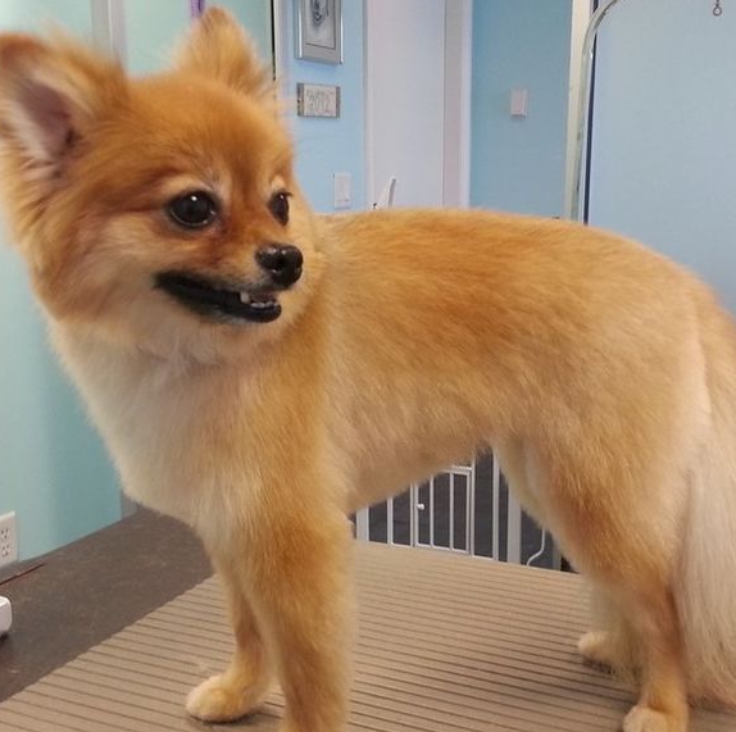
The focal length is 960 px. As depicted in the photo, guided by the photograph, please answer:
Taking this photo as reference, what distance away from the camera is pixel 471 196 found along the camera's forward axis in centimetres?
463

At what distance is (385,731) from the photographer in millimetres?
1269

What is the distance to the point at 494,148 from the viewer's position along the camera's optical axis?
455 centimetres

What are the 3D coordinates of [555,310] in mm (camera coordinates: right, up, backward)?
(236, 69, -1196)

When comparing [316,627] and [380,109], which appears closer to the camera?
[316,627]

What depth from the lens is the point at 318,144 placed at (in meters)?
3.44

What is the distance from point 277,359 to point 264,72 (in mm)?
339

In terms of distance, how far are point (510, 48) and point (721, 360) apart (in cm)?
346

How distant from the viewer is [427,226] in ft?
4.06

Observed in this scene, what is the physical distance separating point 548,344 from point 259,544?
433mm

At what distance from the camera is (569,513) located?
123 centimetres

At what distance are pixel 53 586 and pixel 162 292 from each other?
0.91 meters

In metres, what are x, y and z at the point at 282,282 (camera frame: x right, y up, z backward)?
(-0.09, 0.08, -0.97)

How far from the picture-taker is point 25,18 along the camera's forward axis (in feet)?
8.02

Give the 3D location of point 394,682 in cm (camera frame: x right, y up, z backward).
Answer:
(4, -46, -139)

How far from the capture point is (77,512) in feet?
9.14

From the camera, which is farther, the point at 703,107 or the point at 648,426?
the point at 703,107

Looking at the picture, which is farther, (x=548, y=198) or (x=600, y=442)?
(x=548, y=198)

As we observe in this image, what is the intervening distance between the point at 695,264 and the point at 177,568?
2204mm

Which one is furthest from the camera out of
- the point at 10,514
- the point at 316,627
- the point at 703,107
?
the point at 703,107

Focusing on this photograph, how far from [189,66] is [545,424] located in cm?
61

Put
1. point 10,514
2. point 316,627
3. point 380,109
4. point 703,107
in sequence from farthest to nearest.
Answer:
point 380,109
point 703,107
point 10,514
point 316,627

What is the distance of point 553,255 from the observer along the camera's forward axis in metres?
1.23
